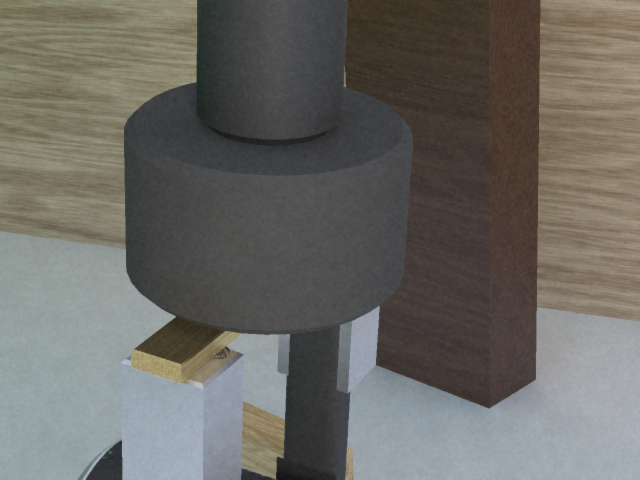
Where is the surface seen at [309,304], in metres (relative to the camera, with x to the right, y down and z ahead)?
(-0.003, 0.017, 0.402)

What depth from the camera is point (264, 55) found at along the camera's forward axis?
1.281ft

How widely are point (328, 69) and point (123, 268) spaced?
288.0 centimetres

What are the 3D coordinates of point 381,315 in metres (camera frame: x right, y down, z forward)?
(0.112, 0.137, 2.713)

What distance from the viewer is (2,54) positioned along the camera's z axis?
3290 millimetres

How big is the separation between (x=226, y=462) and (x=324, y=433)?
0.086m

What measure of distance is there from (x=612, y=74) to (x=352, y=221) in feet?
7.908

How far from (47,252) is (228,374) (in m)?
3.002

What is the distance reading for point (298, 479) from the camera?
1.674 ft

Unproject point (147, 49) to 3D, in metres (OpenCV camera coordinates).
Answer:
(-0.361, -0.399, 3.128)

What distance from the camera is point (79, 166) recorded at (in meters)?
3.316

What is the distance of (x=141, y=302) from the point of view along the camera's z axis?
307.7cm

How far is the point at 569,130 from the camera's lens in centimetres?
280.5

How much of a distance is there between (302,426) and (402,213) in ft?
0.371

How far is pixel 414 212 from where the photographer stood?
2.574m

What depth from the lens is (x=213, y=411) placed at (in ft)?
1.319

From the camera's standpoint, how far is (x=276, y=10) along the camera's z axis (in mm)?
385

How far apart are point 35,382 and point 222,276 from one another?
243.6cm
